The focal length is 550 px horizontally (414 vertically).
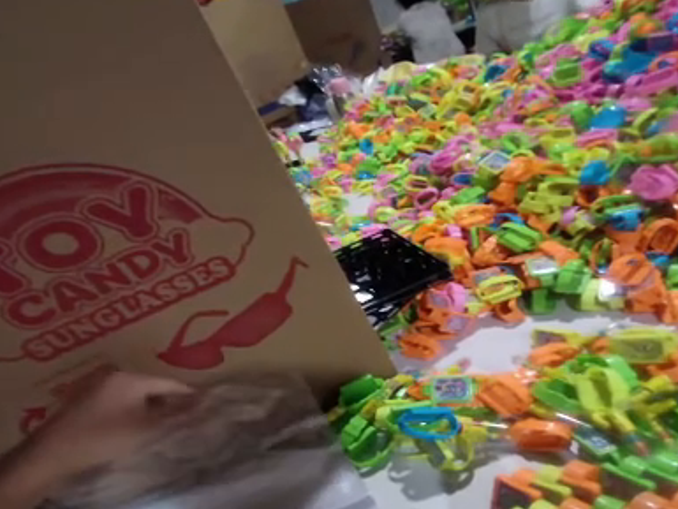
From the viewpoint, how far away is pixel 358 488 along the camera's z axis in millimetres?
514

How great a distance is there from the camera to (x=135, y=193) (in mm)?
443

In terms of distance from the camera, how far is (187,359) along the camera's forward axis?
0.518 metres

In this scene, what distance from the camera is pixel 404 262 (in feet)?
2.354

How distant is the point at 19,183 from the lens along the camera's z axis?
16.01 inches

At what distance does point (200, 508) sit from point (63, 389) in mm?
223

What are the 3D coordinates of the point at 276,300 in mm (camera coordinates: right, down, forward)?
(-62, 61, 535)

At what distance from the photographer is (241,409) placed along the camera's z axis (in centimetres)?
49.7

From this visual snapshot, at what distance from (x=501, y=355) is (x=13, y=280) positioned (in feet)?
1.798

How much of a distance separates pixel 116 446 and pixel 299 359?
224 millimetres

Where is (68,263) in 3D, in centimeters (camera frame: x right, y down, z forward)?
(-21.3, 1.1, 43.8)

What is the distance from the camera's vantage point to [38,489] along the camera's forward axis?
0.335m

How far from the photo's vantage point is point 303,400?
0.519 m

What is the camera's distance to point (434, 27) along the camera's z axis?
472.5cm

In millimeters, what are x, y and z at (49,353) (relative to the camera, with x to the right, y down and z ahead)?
(-248, 113, 457)
